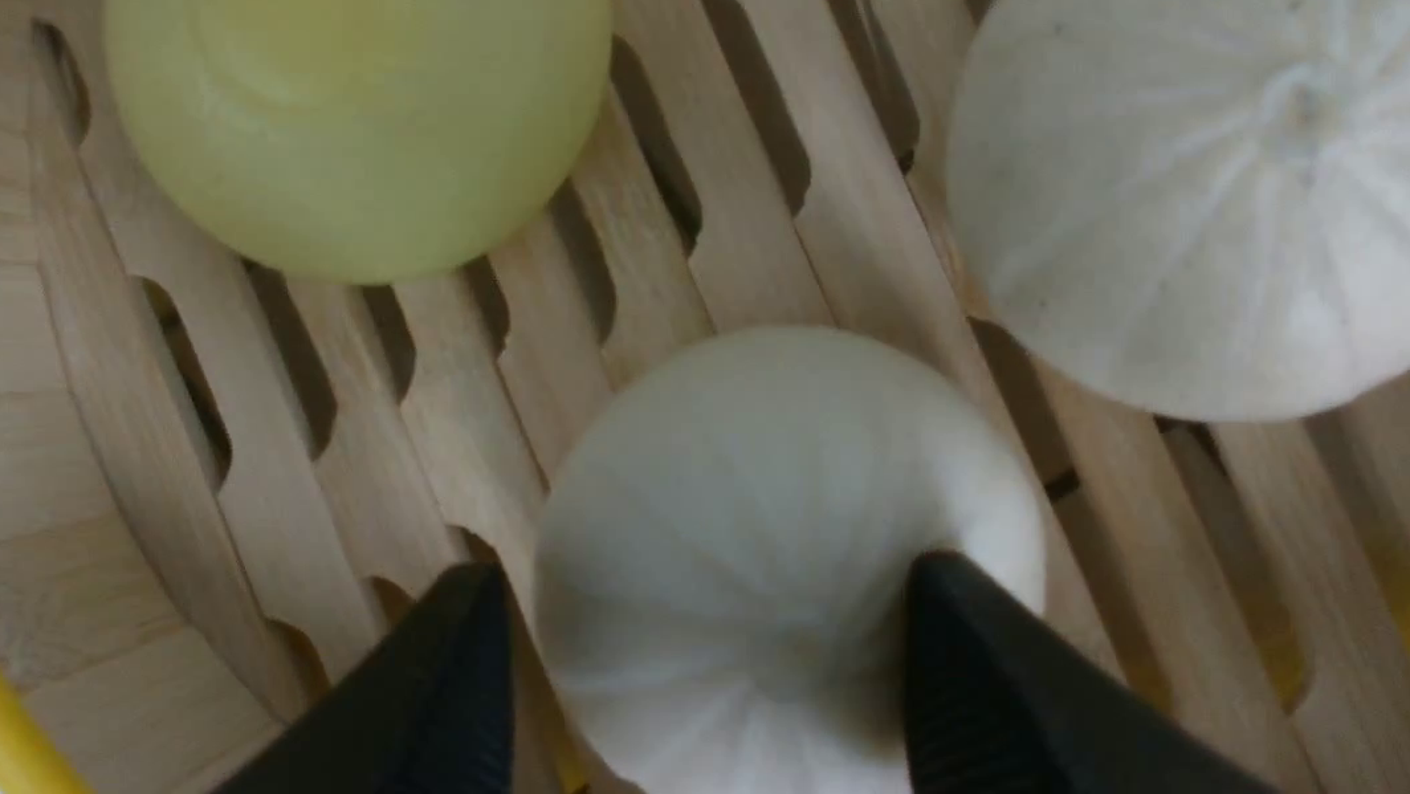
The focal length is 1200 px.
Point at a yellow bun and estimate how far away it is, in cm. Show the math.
Position in the image: (359, 9)
Opposite edges: (109, 60), (607, 60)
Span in pixels = 607 − 109 = 498 px
Actual span ≈ 5.4 cm
Distance = focal length × actual span / span in pixels = 1200 × 5.4 / 498 = 13.0 cm
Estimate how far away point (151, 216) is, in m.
0.164
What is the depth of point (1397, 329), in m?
0.104
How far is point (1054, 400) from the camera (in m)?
0.144
